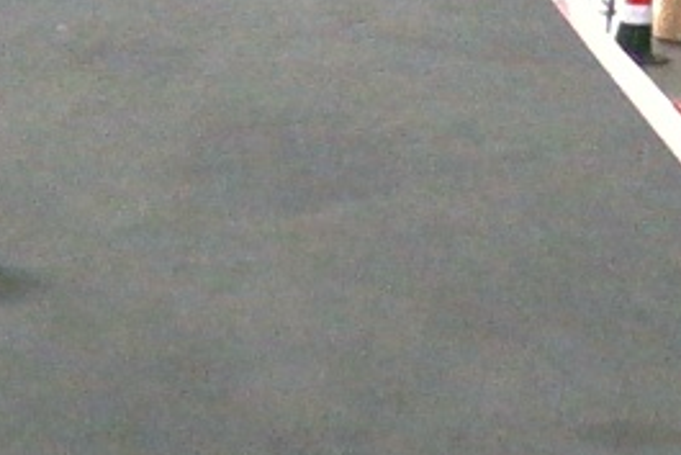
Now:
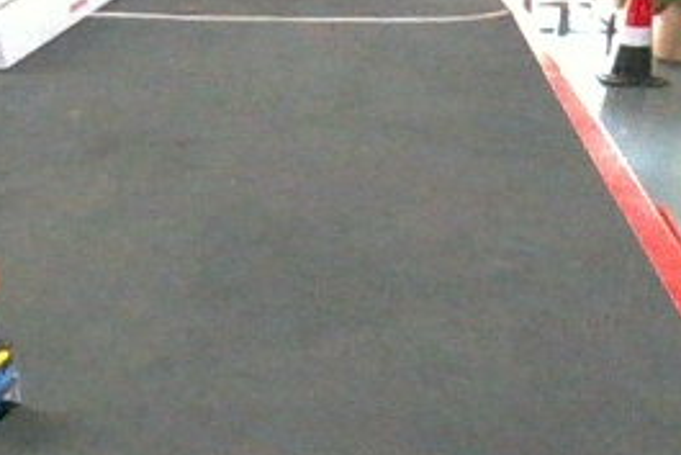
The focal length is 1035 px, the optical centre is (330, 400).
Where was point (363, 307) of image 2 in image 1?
[361, 184]
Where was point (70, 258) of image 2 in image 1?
[51, 145]
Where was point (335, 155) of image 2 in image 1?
[331, 62]
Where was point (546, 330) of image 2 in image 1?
[557, 204]
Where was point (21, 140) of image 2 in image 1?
[4, 49]
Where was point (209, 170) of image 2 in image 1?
[199, 74]
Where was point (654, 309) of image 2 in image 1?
[671, 188]
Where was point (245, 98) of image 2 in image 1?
[238, 16]
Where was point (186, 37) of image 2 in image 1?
out of view
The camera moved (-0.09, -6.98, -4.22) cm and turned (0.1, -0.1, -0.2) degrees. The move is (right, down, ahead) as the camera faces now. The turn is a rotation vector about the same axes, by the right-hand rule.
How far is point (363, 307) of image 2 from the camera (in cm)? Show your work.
Same point in image 1: (361, 184)
Lens distortion: small
Corrected for the turn = (361, 184) rotated by (-0.1, 0.1, 0.2) degrees = (364, 186)
Disparity in y = 186 - 307 = -121 px
Pixels from centre = 186 - 400 = -214 px
Depth = (focal length × move down - pixels from centre × move ahead) / disparity = (1035 × (-6.98) - (-214) × (-4.22)) / (-121) = (-7224.3 - 903.08) / (-121) = -8127.38 / (-121) = 67.2 cm
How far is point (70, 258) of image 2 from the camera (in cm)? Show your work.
Same point in image 1: (51, 145)
Lens distortion: small
Corrected for the turn = (51, 145) rotated by (-0.1, 0.1, 0.2) degrees = (54, 146)
Disparity in y = 146 - 258 = -112 px
Pixels from centre = 146 - 400 = -254 px
Depth = (focal length × move down - pixels from centre × move ahead) / disparity = (1035 × (-6.98) - (-254) × (-4.22)) / (-112) = (-7224.3 - 1071.88) / (-112) = -8296.18 / (-112) = 74.1 cm
